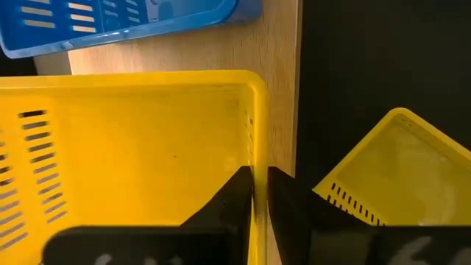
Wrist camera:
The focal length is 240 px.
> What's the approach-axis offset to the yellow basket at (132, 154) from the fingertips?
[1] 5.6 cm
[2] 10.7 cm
[1]
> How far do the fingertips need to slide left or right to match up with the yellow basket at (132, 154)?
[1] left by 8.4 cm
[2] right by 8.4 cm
[1]
